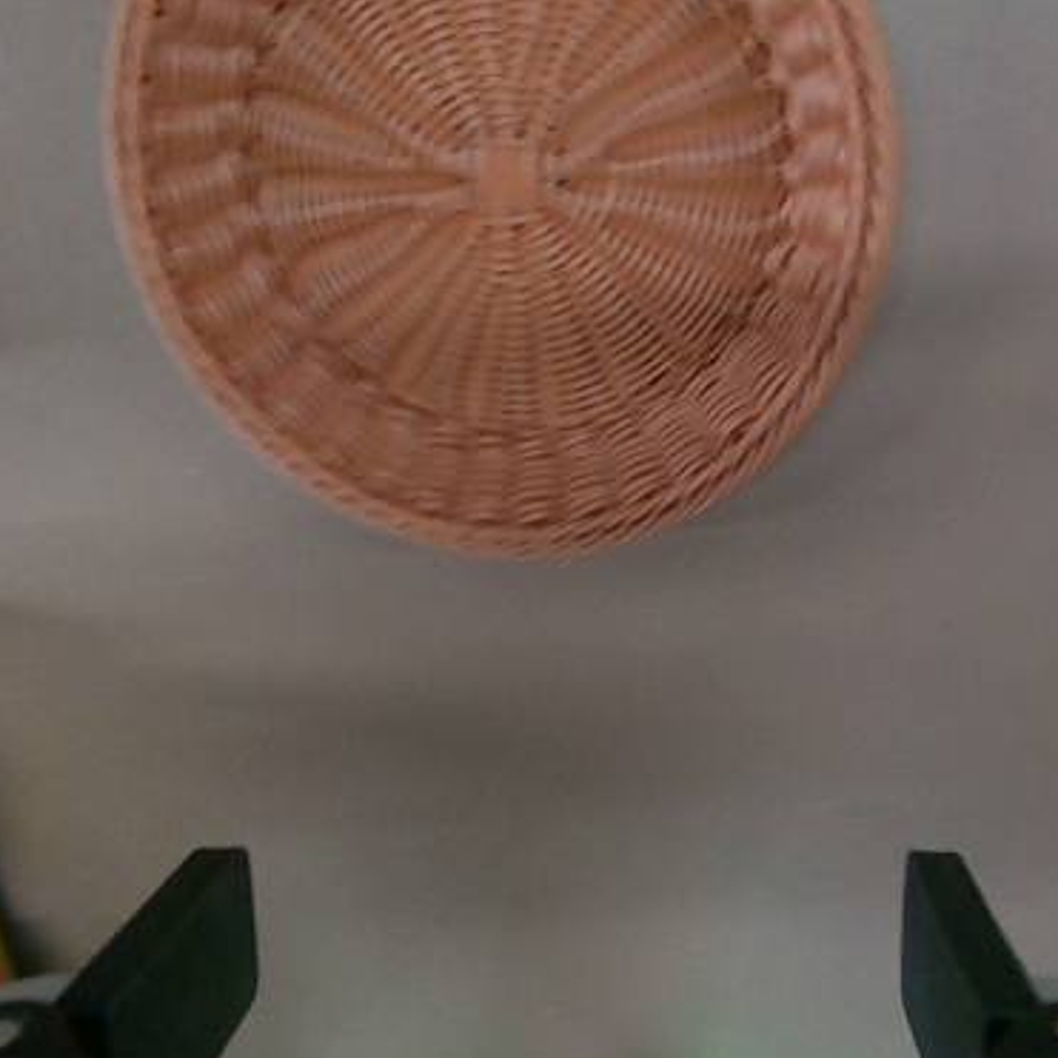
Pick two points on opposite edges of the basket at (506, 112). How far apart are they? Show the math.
True span ≈ 28.7 cm
Opposite edges: (115, 185), (894, 185)
Span in pixels = 894 − 115 = 779 px
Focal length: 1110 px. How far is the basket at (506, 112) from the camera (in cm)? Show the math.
Distance = focal length × true span ÷ span in pixels = 1110 × 28.7 ÷ 779 = 40.9 cm
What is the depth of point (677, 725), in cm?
54.9
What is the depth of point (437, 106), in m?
0.434
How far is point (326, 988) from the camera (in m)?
0.623
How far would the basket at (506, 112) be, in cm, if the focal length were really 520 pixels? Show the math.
Distance = focal length × true span ÷ span in pixels = 520 × 28.7 ÷ 779 = 19.2 cm
